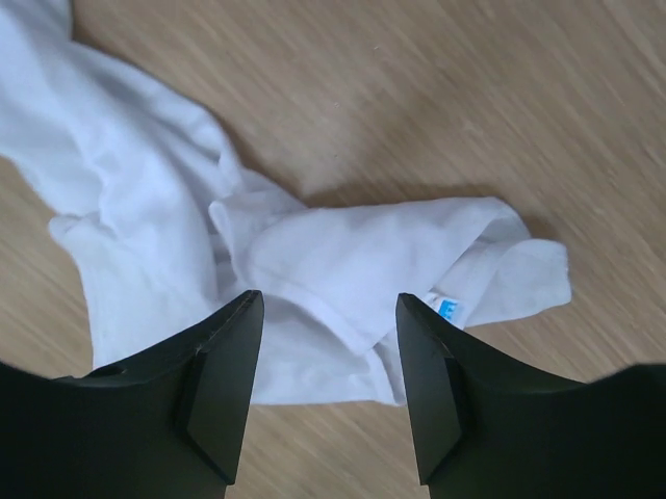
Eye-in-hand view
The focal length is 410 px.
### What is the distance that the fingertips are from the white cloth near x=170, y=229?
It measures 14.5 centimetres.

